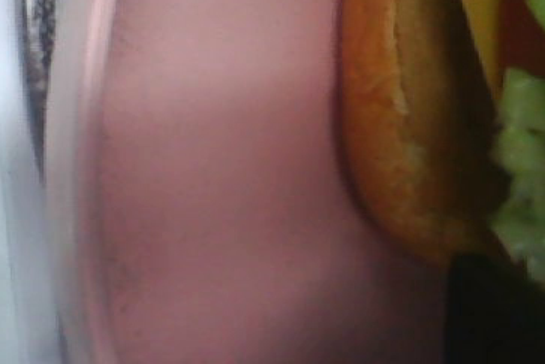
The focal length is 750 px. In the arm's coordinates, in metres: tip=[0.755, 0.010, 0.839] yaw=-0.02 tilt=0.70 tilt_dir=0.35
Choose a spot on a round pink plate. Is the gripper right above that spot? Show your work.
Round pink plate: pixel (228, 238)
Spot straight below the gripper: (149, 290)
Gap right in the picture ≈ 0.022 m
Gap up in the picture ≈ 0.004 m
Picture right, in the arm's axes = (cos(yaw), sin(yaw)) = (cos(-0.02), sin(-0.02)) = (1.000, -0.020)
Picture up, in the arm's axes = (-sin(yaw), cos(yaw)) = (0.020, 1.000)
Move = gap right × picture right + gap up × picture up = 0.022 × (1.000, -0.020) + 0.004 × (0.020, 1.000) = (0.022, 0.004) m
Target = tip + move = (0.755, 0.010) + (0.022, 0.004) = (0.777, 0.014) m
Length of the move = √(0.022² + 0.004²) = 0.022 m
Lined up (within 0.02 m)? 0.022 ≥ 0.02, so no
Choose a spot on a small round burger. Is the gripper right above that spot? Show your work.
Small round burger: pixel (514, 71)
Spot straight below the gripper: (149, 290)
Gap right in the picture ≈ 0.044 m
Gap up in the picture ≈ 0.039 m
Picture right, in the arm's axes = (cos(yaw), sin(yaw)) = (cos(-0.02), sin(-0.02)) = (1.000, -0.020)
Picture up, in the arm's axes = (-sin(yaw), cos(yaw)) = (0.020, 1.000)
Move = gap right × picture right + gap up × picture up = 0.044 × (1.000, -0.020) + 0.039 × (0.020, 1.000) = (0.045, 0.038) m
Target = tip + move = (0.755, 0.010) + (0.045, 0.038) = (0.800, 0.048) m
Length of the move = √(0.045² + 0.038²) = 0.059 m
Lined up (within 0.02 m)? 0.059 ≥ 0.02, so no
